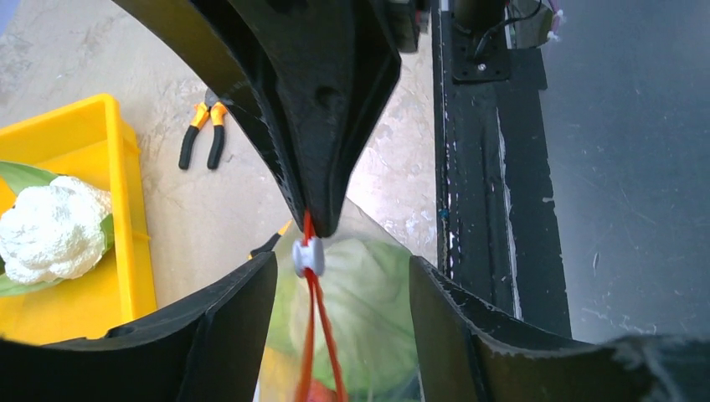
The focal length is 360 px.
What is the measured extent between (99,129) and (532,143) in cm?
54.0

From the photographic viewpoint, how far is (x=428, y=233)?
395 mm

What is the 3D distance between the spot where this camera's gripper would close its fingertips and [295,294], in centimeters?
7.2

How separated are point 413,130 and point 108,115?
1.187 ft

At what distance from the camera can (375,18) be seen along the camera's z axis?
0.088 metres

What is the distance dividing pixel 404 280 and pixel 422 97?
31.3cm

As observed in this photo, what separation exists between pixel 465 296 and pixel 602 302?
32.6cm

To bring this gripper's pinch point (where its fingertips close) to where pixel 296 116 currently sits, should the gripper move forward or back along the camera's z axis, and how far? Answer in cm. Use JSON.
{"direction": "back", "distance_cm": 4.5}

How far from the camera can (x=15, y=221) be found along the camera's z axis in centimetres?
35.0

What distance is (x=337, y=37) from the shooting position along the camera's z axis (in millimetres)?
74

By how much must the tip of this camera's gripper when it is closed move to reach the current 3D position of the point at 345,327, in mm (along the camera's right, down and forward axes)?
(-1, 45, 53)

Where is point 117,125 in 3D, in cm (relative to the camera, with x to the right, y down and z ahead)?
(-28.5, -9.1, 42.1)

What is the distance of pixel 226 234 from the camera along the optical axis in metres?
0.417

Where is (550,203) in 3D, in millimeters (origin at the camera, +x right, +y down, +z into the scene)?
(204, 1, 384)

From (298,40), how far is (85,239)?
40.4 centimetres

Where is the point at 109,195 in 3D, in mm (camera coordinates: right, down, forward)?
(-279, -8, 399)

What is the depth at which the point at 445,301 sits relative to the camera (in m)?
0.093

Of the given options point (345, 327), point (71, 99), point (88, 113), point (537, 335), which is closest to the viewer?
point (537, 335)

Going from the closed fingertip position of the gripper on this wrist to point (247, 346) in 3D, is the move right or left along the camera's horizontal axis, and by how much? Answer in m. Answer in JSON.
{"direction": "left", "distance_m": 0.026}

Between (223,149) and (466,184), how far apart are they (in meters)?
0.304

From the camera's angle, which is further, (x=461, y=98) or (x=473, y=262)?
(x=461, y=98)

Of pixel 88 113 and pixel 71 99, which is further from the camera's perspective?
pixel 71 99

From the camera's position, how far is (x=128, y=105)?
507 mm

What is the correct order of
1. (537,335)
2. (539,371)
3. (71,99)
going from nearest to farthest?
(539,371)
(537,335)
(71,99)

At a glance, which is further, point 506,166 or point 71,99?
point 71,99

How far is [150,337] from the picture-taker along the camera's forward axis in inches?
2.63

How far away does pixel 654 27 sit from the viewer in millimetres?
455
